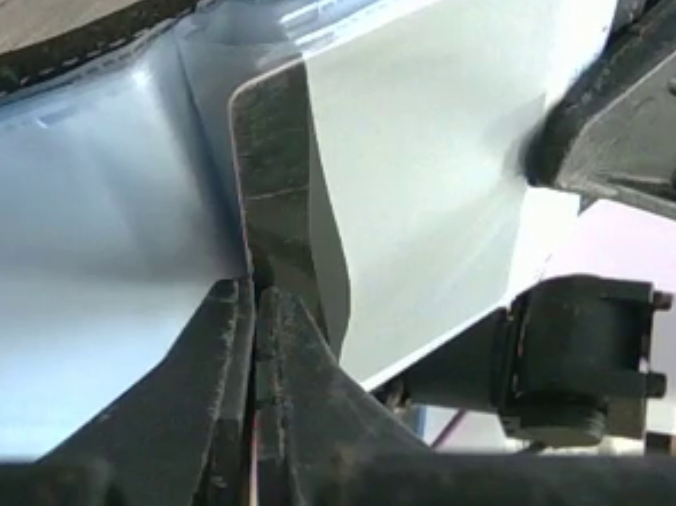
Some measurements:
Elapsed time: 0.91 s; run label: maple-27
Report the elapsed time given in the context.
The elapsed time is 0.91 s.

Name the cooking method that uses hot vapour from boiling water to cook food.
Steaming

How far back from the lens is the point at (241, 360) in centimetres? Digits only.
10.8

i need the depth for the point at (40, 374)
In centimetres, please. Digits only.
14.1

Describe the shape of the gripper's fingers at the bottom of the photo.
Tapered, like wedges

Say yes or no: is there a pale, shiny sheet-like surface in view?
Yes, there is.

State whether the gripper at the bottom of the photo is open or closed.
The gripper is closed, with its two fingertips nearly touching.

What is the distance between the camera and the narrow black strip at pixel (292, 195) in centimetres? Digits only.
13.5

